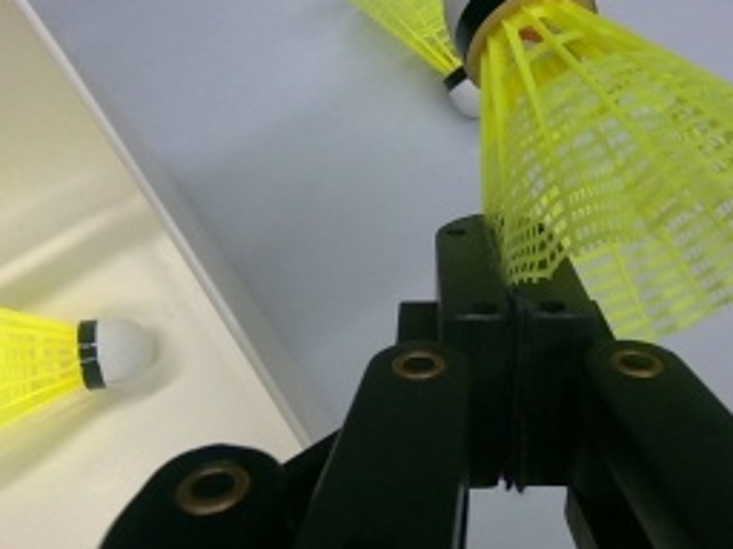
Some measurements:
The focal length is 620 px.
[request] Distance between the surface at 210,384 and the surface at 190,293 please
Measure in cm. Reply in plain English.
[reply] Around 3.9 cm.
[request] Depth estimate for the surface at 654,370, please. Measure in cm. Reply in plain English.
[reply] The depth is 7.5 cm.
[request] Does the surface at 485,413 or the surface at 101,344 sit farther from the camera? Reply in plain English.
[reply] That would be the surface at 101,344.
